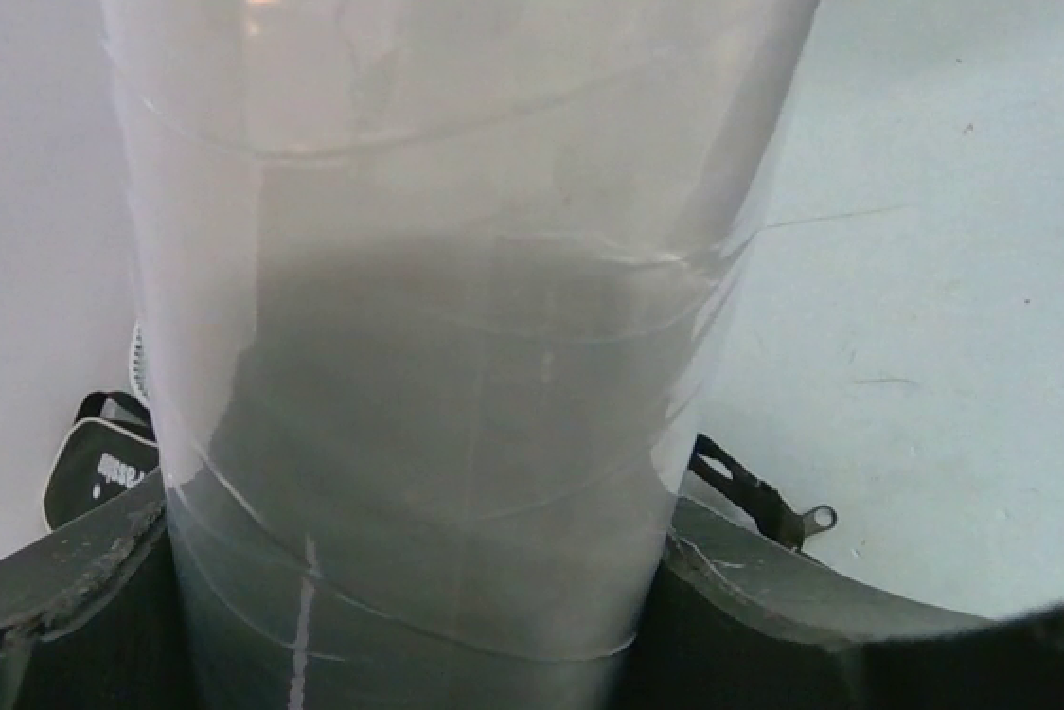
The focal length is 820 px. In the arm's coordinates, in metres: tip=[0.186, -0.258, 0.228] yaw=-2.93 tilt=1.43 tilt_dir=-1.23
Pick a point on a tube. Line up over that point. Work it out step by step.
Tube: at (449, 264)
Going straight down, the gripper lands at: (816, 605)
Gap right in the picture ~ 0.064 m (measured in the arm's xy plane; from this camera angle, the point appears left of the landing spot)
Gap up in the picture ~ -0.024 m (measured in the arm's xy plane; from this camera angle, the point appears above the landing spot)
Picture right, in the arm's axes = (cos(yaw), sin(yaw)) = (cos(-2.93), sin(-2.93)) = (-0.978, -0.210)
Picture up, in the arm's axes = (-sin(yaw), cos(yaw)) = (0.210, -0.978)
Move = gap right * picture right + gap up * picture up = 0.064 * (-0.978, -0.210) + (-0.024) * (0.210, -0.978) = (-0.068, 0.010) m
Target = tip + move = (0.186, -0.258) + (-0.068, 0.010) = (0.118, -0.248) m
Distance to move = sqrt((-0.068)**2 + 0.010**2) = 0.069 m
Lined up before the move (within 0.02 m)? 0.069 >= 0.02, so no
